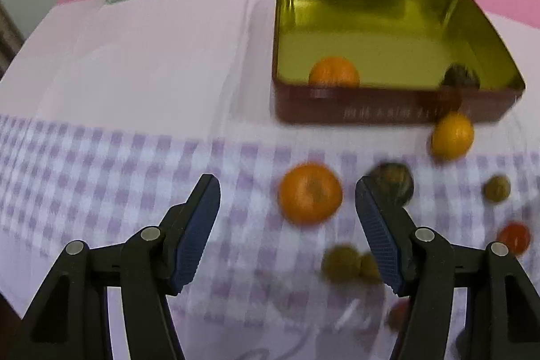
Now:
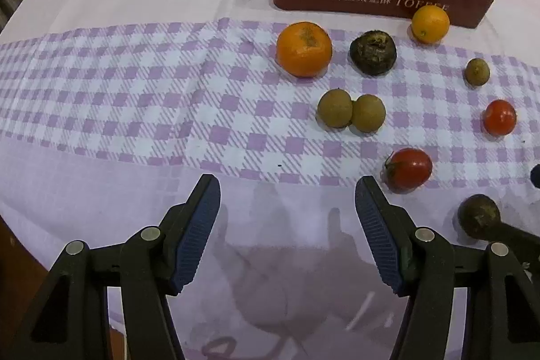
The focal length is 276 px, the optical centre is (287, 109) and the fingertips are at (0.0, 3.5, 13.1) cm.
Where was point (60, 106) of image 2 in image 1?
[53, 217]
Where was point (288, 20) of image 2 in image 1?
[292, 144]
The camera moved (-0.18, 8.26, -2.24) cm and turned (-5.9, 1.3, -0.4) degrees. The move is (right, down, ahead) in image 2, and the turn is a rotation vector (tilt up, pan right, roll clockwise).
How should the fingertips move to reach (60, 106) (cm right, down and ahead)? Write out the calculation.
Same point in image 1: (53, 217)
Lens distortion: too large to triangulate
Estimated depth ≈ 19.4 cm
Right of the camera ≈ -21.3 cm
Down from the camera ≈ -0.2 cm
From the fingertips = (right, down, depth) - fingertips = (-21.3, -0.2, 19.4) - (0.0, 3.5, 13.1) = (-21.3, -3.7, 6.3) cm
Between the fingers? no
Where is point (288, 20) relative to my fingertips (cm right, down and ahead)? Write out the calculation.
Same point in image 1: (292, 144)
Lens distortion: small
Corrected for the turn = (292, 144) rotated by (5.9, -1.3, 0.4) degrees = (286, 115)
Shift in y = 115 - 20 = 95 px
Pixels from centre = 115 - 109 = 6 px
Depth = (focal length · move down - pixels from centre · move ahead) / shift = (276 · 8.26 - 6 · (-2.24)) / 95 = (2279.76 - (-13.44)) / 95 = 2293.2 / 95 = 24.1 cm
Right of the camera ≈ 0.1 cm
Down from the camera ≈ -8.0 cm
From the fingertips = (right, down, depth) - fingertips = (0.1, -8.0, 24.1) - (0.0, 3.5, 13.1) = (0.1, -11.5, 11.0) cm
Between the fingers? no
